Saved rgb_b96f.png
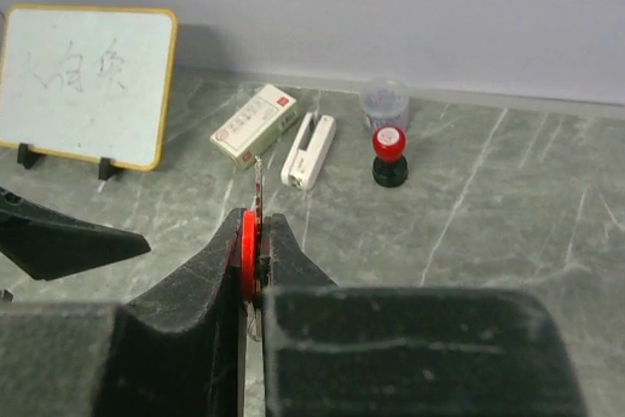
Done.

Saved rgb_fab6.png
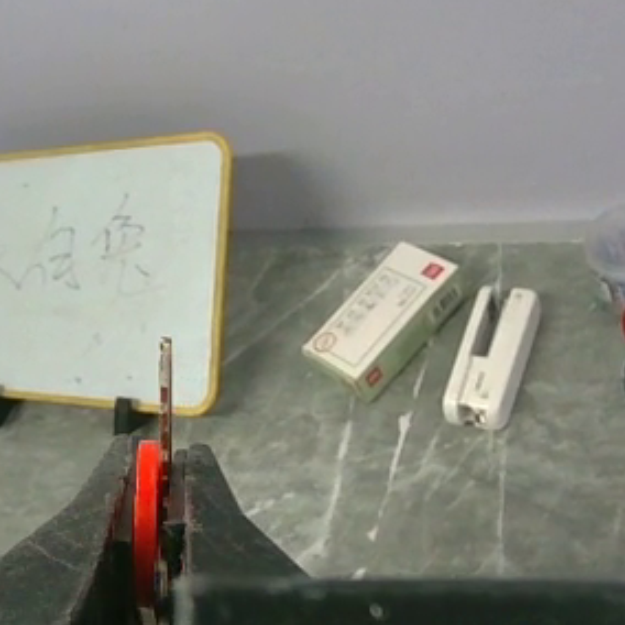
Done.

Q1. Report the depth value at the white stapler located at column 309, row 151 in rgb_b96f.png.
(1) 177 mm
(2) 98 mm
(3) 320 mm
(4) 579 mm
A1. 4

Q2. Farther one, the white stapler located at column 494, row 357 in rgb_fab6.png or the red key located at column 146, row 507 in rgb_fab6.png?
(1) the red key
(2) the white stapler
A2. 2

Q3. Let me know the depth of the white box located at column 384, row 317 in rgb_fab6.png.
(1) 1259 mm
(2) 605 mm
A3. 2

